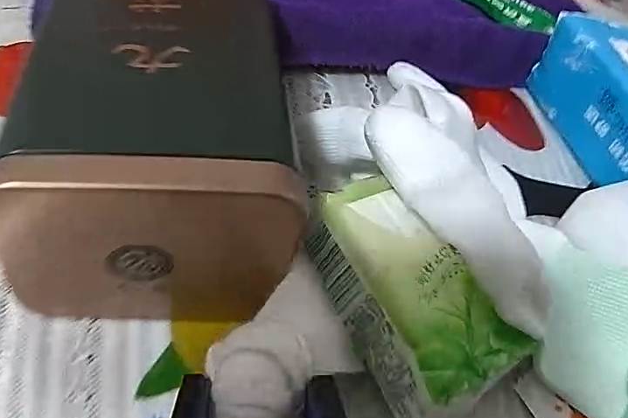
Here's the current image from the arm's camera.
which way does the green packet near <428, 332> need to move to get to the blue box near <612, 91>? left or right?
right
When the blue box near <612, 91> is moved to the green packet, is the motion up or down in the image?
down
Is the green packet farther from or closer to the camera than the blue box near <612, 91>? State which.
closer
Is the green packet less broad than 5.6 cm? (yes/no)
yes
